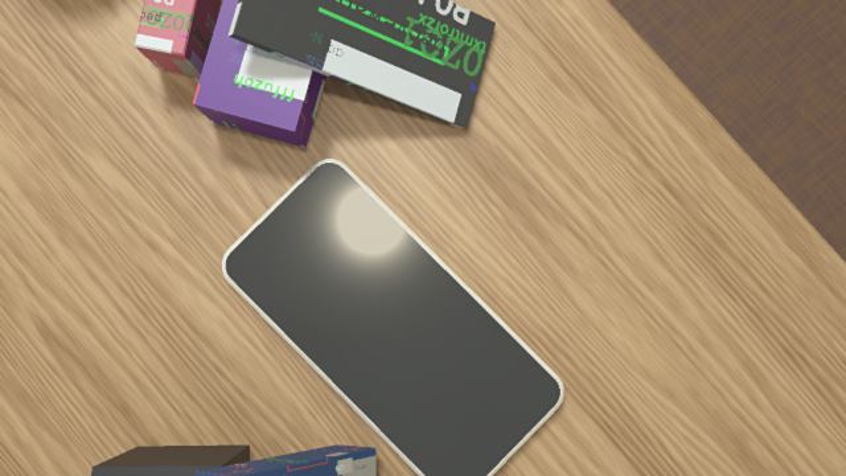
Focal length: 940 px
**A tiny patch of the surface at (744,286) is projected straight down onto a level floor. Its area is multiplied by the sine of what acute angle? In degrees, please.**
90 degrees

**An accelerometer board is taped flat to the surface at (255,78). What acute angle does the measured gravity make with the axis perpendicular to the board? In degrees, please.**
0 degrees

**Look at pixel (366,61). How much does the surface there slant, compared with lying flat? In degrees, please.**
30 degrees

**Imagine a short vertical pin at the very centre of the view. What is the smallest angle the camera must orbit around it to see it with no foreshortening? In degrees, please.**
85 degrees

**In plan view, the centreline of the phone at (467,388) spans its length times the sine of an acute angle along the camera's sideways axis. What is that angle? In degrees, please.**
46 degrees

